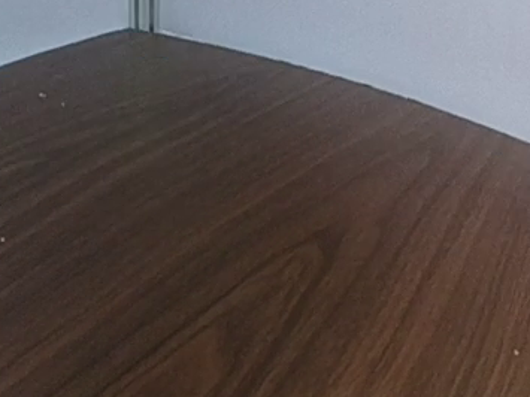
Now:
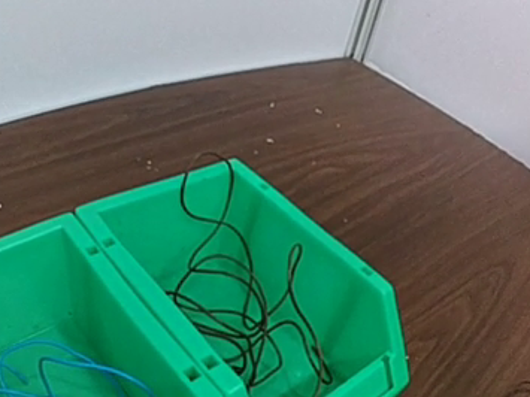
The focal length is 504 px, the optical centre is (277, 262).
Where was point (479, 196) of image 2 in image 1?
[285, 138]
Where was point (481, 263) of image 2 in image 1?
[267, 247]
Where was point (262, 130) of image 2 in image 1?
out of view
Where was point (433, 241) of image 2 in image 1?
[168, 231]
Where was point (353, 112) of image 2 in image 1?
[96, 83]
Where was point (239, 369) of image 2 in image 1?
out of view
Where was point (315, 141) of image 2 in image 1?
[17, 133]
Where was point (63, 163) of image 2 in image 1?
out of view
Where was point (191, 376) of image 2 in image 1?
out of view
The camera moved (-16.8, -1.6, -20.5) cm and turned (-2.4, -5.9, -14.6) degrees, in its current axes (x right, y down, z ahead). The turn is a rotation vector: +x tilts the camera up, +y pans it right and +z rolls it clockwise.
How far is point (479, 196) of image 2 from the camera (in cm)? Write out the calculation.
In image 1: (285, 138)
Lens distortion: too large to triangulate
Depth by eye ≈ 54.3 cm
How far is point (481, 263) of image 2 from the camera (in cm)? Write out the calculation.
In image 1: (267, 247)
Lens distortion: too large to triangulate
Depth by eye ≈ 44.8 cm
